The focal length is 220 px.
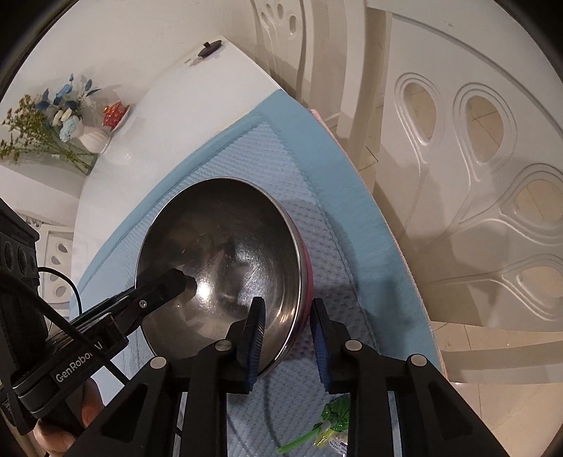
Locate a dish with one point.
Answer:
(114,110)

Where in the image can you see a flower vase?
(88, 137)

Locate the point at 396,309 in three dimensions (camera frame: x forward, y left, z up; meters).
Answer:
(0.103, -0.061, -0.033)

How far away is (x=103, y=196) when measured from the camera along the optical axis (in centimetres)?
33.9

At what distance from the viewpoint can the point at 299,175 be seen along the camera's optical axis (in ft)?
0.458

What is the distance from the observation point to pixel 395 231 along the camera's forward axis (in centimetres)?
21.5

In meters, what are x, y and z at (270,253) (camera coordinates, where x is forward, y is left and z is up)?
(0.128, 0.008, -0.003)

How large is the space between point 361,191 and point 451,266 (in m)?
0.109

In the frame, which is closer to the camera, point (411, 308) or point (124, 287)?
point (411, 308)

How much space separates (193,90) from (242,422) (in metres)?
0.461

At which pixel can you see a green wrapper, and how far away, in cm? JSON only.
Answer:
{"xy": [334, 418], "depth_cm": 9.3}

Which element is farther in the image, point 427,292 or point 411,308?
point 427,292

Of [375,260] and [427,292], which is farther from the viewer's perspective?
[427,292]

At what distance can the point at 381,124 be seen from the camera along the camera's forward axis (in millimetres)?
159

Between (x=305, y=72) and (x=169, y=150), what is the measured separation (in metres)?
0.239

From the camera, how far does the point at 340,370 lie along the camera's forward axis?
65 millimetres

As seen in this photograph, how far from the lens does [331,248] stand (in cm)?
12.2

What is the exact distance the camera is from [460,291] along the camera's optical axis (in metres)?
0.141

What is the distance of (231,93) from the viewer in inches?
8.84

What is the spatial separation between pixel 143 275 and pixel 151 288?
0.018 meters
